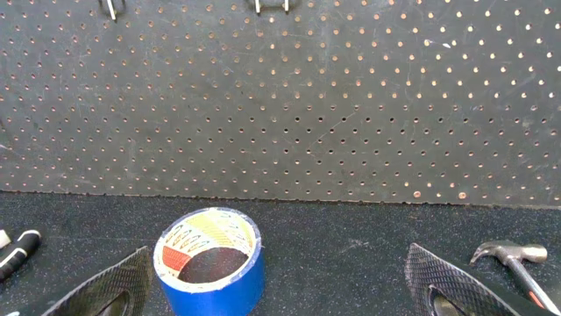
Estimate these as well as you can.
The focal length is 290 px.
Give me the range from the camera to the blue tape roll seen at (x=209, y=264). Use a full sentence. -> The distance between the lens and the blue tape roll seen at (x=209, y=264) is 281 millimetres.
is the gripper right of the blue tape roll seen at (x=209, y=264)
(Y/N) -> Y
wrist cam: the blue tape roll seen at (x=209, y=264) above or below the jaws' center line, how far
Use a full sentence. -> For the arm to point straight at the blue tape roll seen at (x=209, y=264), its up/down shift in the gripper's own frame is 149 millimetres down.
